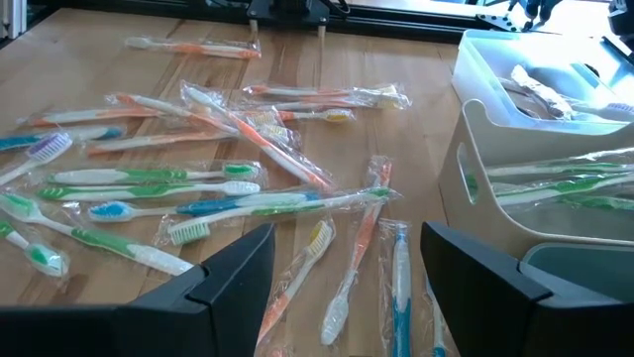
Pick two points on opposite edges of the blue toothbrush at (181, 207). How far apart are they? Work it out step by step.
Actual span ~ 16.8 cm
Edges: (88, 213), (302, 201)
Span in pixels = sqrt((302 - 88)**2 + (213 - 201)**2) = 214 px
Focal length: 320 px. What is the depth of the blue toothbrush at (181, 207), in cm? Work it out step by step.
Distance = focal length * actual span / span in pixels = 320 * 16.8 / 214 = 25.1 cm
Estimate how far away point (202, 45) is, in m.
0.456
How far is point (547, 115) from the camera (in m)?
0.321
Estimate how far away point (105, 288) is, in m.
0.224
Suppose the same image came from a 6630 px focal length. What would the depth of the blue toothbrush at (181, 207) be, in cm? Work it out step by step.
Distance = focal length * actual span / span in pixels = 6630 * 16.8 / 214 = 520.5 cm
